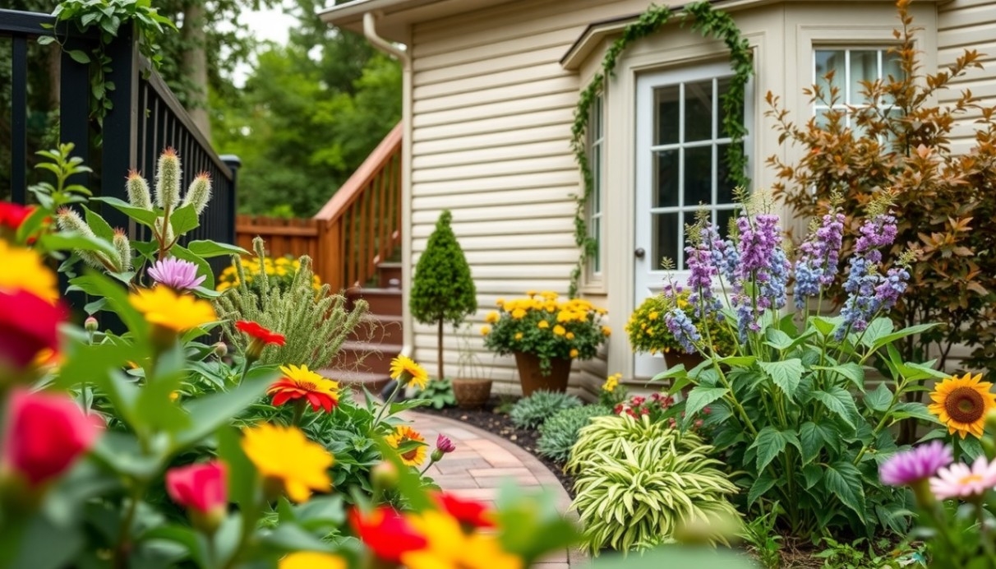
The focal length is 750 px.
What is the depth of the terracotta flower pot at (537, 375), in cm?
497.7
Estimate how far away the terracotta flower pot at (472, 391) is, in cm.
513.7
